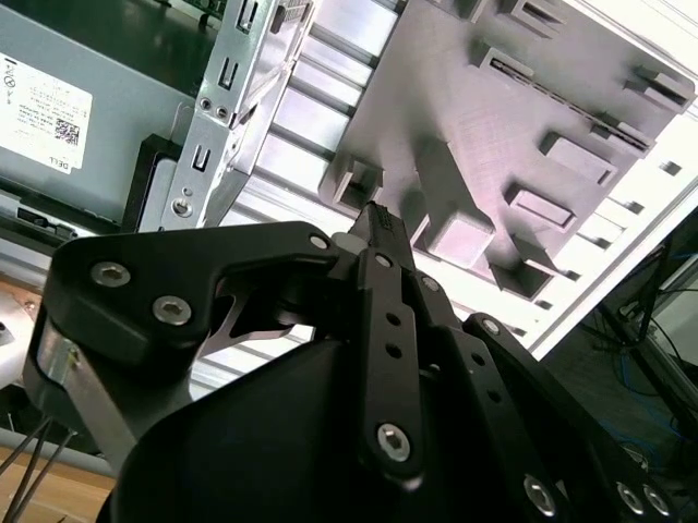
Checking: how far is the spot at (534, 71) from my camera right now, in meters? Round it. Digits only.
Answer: 0.31
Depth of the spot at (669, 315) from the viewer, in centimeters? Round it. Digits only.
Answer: 127
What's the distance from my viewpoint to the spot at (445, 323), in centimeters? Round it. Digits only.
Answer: 11
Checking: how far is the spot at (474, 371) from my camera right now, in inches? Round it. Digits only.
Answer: 4
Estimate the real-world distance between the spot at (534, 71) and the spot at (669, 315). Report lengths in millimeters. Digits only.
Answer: 1297
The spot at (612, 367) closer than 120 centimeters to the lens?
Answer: No
